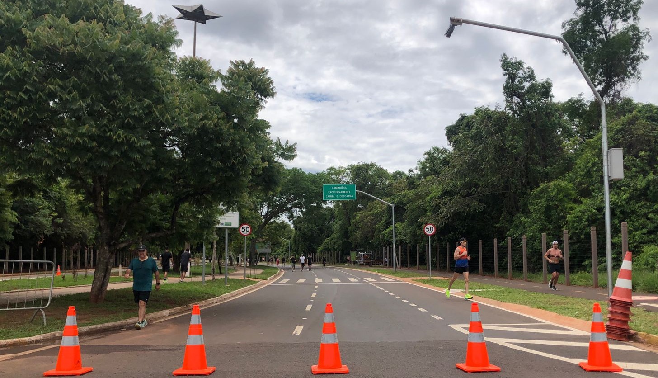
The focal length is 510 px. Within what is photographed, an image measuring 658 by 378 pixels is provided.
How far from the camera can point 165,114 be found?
1131 cm

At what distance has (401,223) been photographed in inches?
2180

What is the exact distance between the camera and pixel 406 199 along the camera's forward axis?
4772cm

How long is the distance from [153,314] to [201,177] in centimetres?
361

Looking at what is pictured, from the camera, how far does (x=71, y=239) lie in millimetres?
43906

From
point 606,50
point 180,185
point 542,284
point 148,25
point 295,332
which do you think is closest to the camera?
point 295,332

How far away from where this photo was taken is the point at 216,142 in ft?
41.2

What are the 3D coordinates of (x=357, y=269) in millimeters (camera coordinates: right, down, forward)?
(3114, 8705, 55406)

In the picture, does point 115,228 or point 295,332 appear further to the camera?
point 115,228

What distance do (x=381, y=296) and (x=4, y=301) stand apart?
11.5 meters

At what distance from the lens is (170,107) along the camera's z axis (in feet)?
38.2

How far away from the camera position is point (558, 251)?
17.9 m

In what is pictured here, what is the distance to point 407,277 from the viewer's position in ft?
106

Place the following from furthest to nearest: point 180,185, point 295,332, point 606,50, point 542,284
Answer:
point 606,50, point 542,284, point 180,185, point 295,332

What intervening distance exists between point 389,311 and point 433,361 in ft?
20.8

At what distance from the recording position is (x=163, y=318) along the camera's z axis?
1264cm

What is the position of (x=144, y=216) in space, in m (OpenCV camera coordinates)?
(-5.77, 0.85, 15.96)

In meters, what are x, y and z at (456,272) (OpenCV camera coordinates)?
(4.13, 2.71, 16.50)

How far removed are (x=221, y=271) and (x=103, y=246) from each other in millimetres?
31567

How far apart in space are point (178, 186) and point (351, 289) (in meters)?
10.5

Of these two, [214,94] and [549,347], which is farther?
[214,94]

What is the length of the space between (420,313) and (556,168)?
70.7 ft

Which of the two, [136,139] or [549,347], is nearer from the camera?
[549,347]
